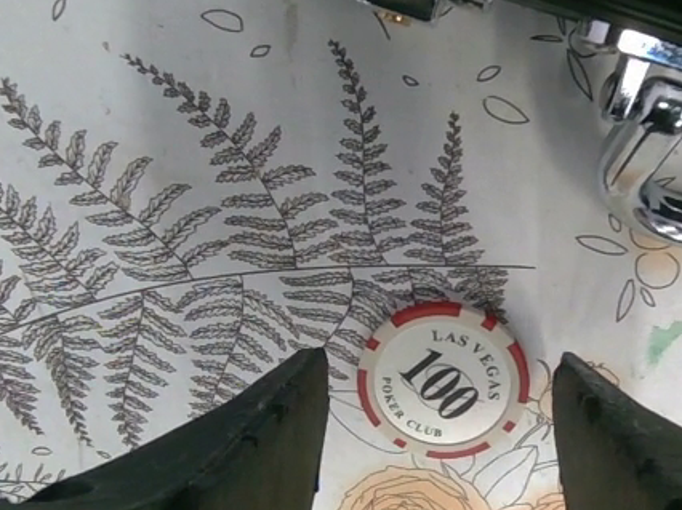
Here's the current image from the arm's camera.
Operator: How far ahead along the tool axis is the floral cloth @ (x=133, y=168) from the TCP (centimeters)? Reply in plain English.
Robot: Along the tool axis, the floral cloth @ (x=133, y=168) sits beyond the tool tip by 3.3cm.
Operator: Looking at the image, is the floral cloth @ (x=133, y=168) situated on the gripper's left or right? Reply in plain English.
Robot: The lateral correction needed for the floral cloth @ (x=133, y=168) is to the left.
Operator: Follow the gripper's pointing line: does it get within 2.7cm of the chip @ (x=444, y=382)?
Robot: Yes.
